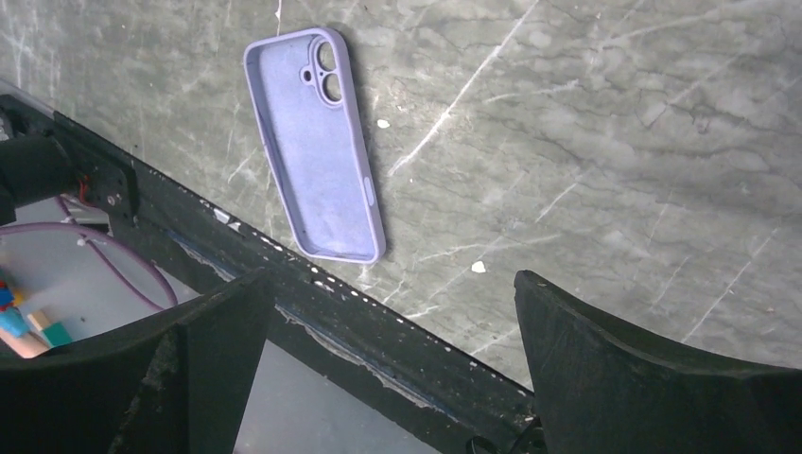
How close are the fingertips to the pale blue case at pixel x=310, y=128, distance-wise? Use cm.
=> 15.6 centimetres.
